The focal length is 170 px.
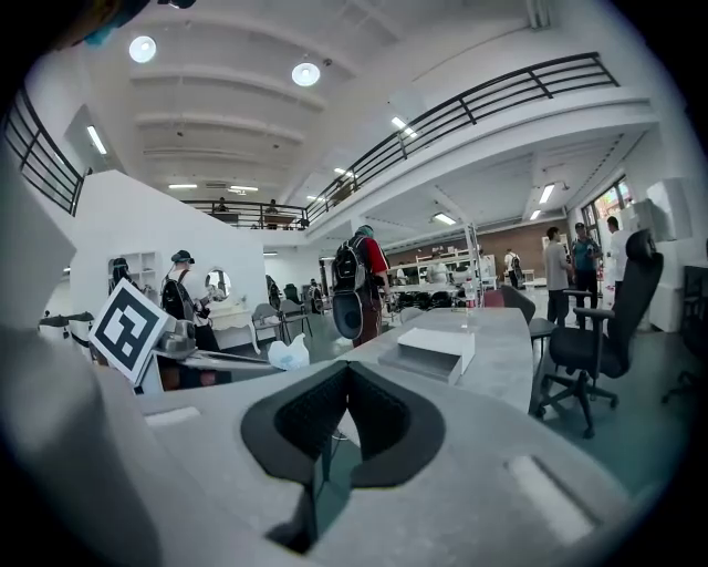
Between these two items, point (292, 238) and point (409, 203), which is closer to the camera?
point (409, 203)

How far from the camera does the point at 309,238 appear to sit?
5274mm

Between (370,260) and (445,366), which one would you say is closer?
(445,366)

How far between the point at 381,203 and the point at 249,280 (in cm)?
288.8

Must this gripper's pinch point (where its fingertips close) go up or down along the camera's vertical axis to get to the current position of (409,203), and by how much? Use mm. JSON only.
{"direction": "up", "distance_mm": 1780}

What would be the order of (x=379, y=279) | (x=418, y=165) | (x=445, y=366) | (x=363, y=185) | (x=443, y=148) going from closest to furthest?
1. (x=445, y=366)
2. (x=379, y=279)
3. (x=443, y=148)
4. (x=418, y=165)
5. (x=363, y=185)

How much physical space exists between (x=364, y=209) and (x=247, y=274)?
264.0 centimetres

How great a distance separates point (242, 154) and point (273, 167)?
4.132ft

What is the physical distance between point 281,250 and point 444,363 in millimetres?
5663

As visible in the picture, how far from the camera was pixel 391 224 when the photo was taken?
4.74 meters

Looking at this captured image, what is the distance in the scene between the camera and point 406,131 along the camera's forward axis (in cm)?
244.1

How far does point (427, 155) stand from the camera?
6.564ft

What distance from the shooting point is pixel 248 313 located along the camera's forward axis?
8.416 ft

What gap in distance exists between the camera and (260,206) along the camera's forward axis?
4.63m

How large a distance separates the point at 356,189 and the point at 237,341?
408.6cm

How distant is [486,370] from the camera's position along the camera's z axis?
0.38 m

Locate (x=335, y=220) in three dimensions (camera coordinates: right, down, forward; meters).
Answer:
(-0.377, -1.467, 4.058)

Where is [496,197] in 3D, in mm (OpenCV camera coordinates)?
(3472, -1949, 3002)

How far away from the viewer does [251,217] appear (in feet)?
15.06

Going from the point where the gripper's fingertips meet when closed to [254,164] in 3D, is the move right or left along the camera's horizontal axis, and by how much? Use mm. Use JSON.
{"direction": "left", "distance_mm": 3448}

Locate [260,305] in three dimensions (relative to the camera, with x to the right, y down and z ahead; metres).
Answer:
(-1.682, 0.482, 2.880)

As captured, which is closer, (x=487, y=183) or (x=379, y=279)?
(x=379, y=279)

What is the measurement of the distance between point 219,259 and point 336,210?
2.73 metres

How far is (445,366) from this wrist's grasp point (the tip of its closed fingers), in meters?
0.52

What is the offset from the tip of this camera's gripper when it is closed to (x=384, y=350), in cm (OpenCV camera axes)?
(15.3, 25.6, 57.7)

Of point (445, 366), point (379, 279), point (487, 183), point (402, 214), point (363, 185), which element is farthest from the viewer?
point (402, 214)

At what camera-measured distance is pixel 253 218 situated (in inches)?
182.05
